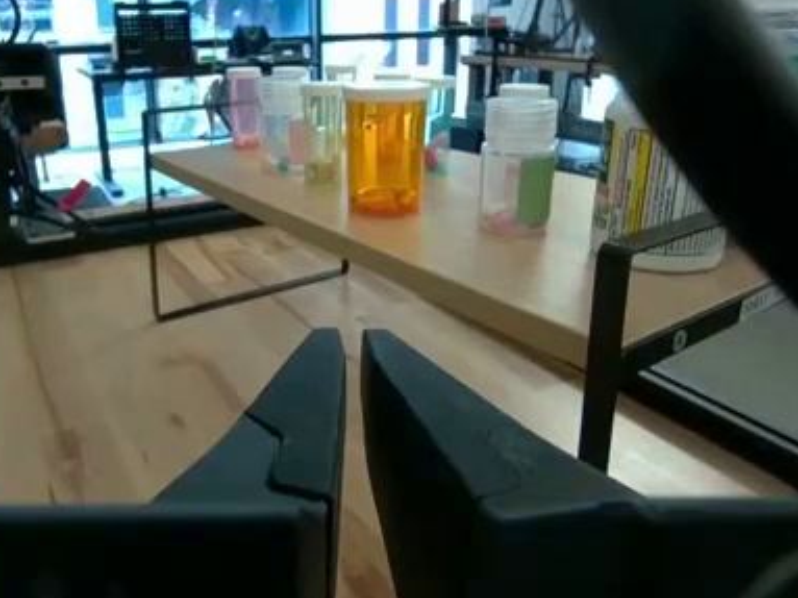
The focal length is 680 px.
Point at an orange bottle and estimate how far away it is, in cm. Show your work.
Pixel: (384, 107)
Endpoints: (348, 148), (421, 148)
Size in pixels = 421 - 348 = 73 px
Physical size ~ 3.9 cm
Distance = focal length * physical size / size in pixels = 680 * 3.9 / 73 = 36.3 cm
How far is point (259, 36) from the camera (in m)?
4.553
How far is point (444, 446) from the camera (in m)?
0.069
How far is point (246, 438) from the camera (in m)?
0.070
